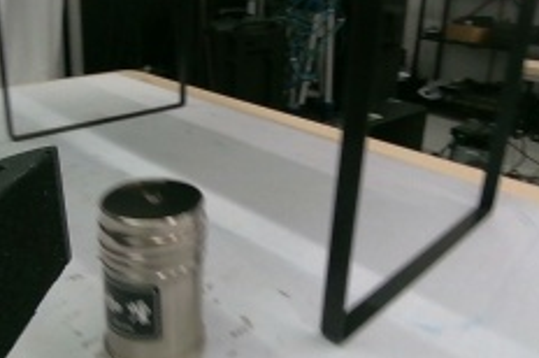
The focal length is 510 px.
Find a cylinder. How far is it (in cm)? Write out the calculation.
Pixel: (154, 217)
Opposite edges: (105, 287), (200, 287)
Size in pixels = 200 - 105 = 95 px
True size ≈ 3.6 cm
Depth = focal length · true size / size in pixels = 510 · 3.6 / 95 = 19.3 cm
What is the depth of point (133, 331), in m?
0.19
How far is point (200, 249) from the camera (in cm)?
19.7
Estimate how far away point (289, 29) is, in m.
2.42
